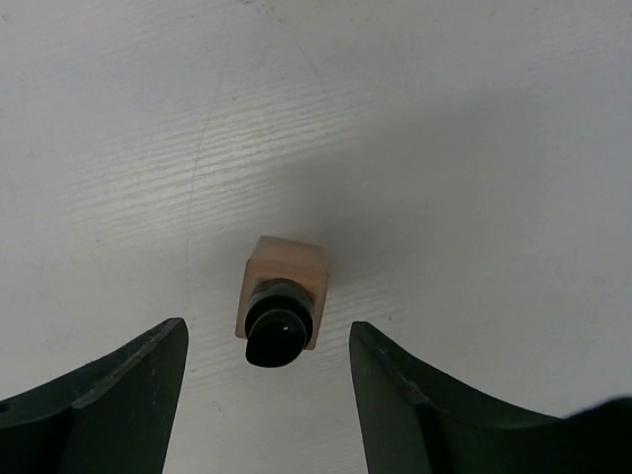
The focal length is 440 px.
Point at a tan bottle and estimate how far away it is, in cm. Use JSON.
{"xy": [282, 299], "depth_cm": 14.0}
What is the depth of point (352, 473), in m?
0.253
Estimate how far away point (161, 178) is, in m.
0.216
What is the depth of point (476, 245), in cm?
22.2
